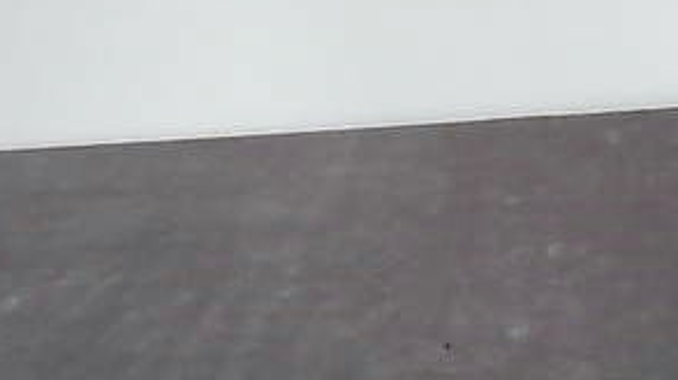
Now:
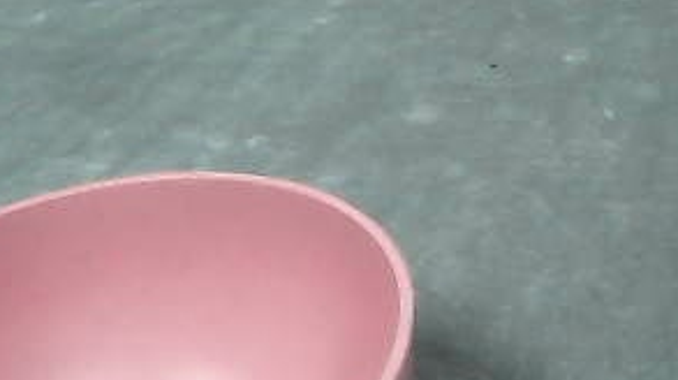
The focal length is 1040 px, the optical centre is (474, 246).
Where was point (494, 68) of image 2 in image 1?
[449, 349]
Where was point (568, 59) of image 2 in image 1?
[512, 334]
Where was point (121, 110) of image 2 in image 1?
out of view
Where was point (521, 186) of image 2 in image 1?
out of view
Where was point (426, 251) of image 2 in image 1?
out of view
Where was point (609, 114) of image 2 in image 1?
out of view
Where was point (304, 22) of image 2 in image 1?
[267, 297]
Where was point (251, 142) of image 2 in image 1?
out of view
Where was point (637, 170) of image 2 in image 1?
out of view
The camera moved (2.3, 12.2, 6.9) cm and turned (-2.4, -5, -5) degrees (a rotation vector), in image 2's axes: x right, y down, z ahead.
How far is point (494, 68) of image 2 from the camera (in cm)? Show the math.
Same point in image 1: (449, 349)
Lens distortion: small
With the camera's turn undone = (449, 349) rotated by (2.4, 5, 5) degrees = (533, 307)
Shift in y = 307 - 68 = 239 px
Pixels from centre = 307 - 246 = 61 px
Depth = (focal length * move down - pixels from centre * move ahead) / shift = (1040 * 12.2 - 61 * 6.9) / 239 = (12688 - 420.9) / 239 = 12267.1 / 239 = 51.3 cm
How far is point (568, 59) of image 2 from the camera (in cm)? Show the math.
Same point in image 1: (512, 334)
Lens distortion: small
With the camera's turn undone = (512, 334) rotated by (2.4, 5, 5) degrees = (597, 298)
Shift in y = 298 - 59 = 239 px
Pixels from centre = 298 - 246 = 52 px
Depth = (focal length * move down - pixels from centre * move ahead) / shift = (1040 * 12.2 - 52 * 6.9) / 239 = (12688 - 358.8) / 239 = 12329.2 / 239 = 51.6 cm
